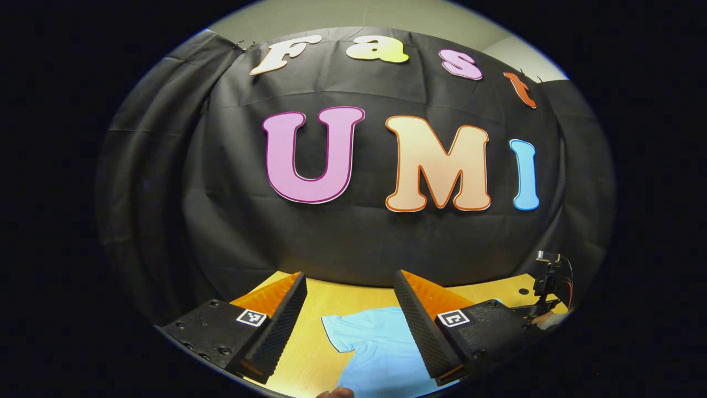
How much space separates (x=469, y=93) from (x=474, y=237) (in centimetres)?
58.1

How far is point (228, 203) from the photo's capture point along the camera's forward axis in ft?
1.699

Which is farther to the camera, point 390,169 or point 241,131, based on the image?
point 241,131

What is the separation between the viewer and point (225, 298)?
1.755ft

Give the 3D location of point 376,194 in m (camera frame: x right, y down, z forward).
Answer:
(0.061, -0.022, 0.459)

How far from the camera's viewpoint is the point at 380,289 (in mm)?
508

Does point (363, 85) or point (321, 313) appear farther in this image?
point (363, 85)

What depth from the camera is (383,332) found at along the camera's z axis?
0.307 m

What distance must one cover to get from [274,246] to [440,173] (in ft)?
1.861

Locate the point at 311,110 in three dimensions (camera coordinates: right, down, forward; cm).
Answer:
(-12.6, -31.5, 46.4)

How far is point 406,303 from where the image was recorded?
0.104 metres

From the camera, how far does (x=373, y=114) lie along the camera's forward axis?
449 millimetres

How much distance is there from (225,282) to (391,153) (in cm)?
84.5

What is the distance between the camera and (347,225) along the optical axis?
0.482 metres

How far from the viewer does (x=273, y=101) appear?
0.488 meters

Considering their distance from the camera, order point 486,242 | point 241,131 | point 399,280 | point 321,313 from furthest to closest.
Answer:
point 241,131
point 486,242
point 321,313
point 399,280

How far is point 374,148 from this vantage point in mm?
447

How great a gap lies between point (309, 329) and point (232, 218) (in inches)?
19.00

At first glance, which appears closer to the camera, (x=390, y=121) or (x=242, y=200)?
(x=390, y=121)

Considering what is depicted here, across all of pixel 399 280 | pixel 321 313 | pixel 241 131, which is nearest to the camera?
pixel 399 280

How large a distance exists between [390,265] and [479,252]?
304 mm

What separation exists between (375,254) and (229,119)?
0.780m

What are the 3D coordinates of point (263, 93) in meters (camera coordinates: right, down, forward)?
(-0.351, -0.479, 0.500)
